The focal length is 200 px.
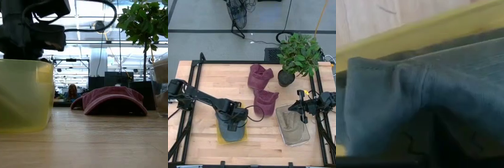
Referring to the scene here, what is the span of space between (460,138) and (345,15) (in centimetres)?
10.5

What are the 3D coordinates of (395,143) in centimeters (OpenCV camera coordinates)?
(-0.8, 2.0, 6.6)

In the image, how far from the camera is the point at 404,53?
12.7 centimetres

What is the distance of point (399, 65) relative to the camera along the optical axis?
0.103 metres

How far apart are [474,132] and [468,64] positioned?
0.144 feet

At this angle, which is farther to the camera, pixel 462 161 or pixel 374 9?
pixel 374 9

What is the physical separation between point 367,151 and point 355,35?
7.3cm

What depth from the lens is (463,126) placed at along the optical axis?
8.0cm

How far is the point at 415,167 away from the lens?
3.6cm

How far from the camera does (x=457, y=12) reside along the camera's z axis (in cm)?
13.1

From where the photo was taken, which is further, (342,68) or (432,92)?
(342,68)

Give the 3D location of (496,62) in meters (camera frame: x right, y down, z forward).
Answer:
(0.041, -0.011, 0.107)

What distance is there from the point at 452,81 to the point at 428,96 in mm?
14

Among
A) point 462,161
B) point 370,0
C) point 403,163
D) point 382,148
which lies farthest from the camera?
point 370,0

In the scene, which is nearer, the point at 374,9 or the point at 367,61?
the point at 367,61

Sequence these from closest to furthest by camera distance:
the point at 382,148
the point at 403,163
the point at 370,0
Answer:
1. the point at 403,163
2. the point at 382,148
3. the point at 370,0

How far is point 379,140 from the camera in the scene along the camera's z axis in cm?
10.0

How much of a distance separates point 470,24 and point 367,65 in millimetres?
74

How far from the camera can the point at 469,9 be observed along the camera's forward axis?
0.131m

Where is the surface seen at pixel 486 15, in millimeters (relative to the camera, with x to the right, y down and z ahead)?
(44, -46, 132)

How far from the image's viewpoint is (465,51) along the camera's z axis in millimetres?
110

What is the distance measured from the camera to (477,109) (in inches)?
3.96

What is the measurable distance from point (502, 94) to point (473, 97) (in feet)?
0.049
